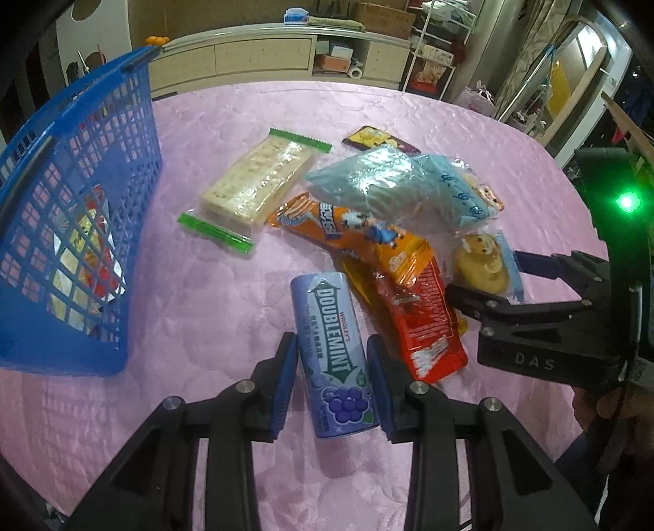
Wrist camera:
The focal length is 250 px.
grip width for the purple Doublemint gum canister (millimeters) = 24
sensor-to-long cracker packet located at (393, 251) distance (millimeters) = 133
